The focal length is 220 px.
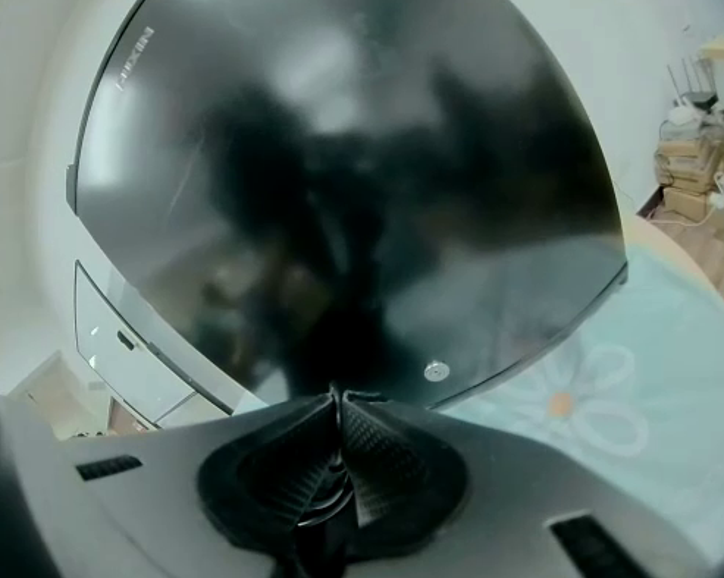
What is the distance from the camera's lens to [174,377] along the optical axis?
2.596ft

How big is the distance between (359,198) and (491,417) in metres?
0.22

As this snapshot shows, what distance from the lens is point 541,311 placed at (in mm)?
152

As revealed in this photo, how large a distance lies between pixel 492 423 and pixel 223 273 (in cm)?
26.5

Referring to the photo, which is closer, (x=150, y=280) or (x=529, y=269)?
(x=529, y=269)

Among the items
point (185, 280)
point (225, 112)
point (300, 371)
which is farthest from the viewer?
point (300, 371)

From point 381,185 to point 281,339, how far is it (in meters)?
0.14

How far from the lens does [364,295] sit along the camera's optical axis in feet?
0.49

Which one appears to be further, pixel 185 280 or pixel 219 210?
pixel 185 280

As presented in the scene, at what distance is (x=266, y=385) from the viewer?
215 mm

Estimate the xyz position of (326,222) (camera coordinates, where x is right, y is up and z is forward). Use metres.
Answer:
(-0.021, 0.040, 0.126)

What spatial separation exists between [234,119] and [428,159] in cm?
11.3

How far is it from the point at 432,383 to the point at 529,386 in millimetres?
97

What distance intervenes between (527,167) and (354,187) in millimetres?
104

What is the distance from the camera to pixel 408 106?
9.5 centimetres

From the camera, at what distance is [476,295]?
14.6cm

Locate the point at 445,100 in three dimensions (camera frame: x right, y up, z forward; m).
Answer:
(0.047, 0.099, 0.093)

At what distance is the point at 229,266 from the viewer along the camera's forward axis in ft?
0.47

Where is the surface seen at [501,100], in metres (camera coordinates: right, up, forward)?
(0.081, 0.103, 0.090)

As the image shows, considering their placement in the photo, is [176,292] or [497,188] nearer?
[497,188]

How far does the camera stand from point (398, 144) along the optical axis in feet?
0.34

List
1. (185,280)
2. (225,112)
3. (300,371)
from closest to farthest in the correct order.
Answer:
1. (225,112)
2. (185,280)
3. (300,371)

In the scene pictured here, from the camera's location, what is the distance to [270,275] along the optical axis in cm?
14.5
